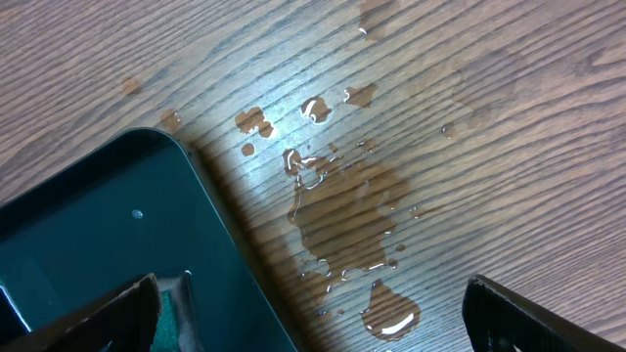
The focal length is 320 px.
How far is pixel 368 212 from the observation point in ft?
0.688

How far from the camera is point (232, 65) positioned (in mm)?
204

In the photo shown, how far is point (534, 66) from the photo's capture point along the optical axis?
19.8 centimetres

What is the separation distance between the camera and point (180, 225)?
21.1 cm

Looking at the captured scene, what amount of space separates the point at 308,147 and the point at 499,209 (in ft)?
0.432

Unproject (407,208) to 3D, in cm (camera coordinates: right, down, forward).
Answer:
(6.4, 2.2, 20.9)

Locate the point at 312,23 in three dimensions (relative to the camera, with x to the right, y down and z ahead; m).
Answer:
(0.001, -0.095, 0.200)

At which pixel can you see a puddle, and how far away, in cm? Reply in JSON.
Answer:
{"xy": [353, 225], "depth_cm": 21.1}

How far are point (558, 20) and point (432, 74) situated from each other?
8.3 centimetres

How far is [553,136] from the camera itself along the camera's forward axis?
20.1 centimetres

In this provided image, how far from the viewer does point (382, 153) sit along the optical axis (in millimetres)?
206

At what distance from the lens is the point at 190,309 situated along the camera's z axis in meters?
0.211

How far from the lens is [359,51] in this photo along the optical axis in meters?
0.201

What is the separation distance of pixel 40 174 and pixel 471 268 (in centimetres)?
30.0

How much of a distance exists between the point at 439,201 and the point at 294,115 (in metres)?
0.110
